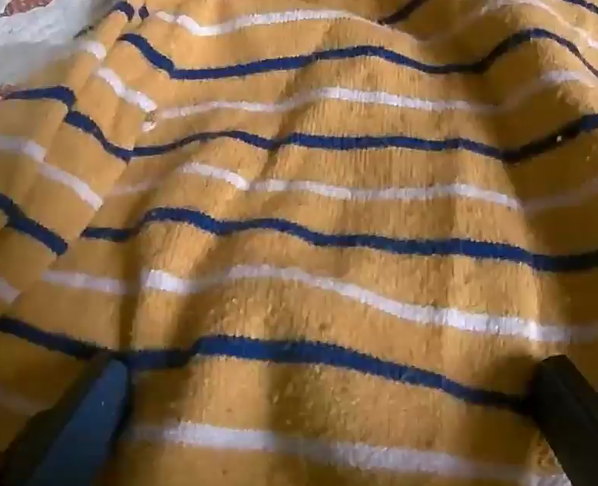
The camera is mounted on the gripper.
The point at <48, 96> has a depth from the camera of 13.8 cm.
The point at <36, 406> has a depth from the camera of 10.1 cm.
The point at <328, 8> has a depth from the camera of 17.4 cm.
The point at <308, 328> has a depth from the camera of 9.8 cm.
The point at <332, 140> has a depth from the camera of 14.9 cm.
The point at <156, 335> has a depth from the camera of 10.3 cm.
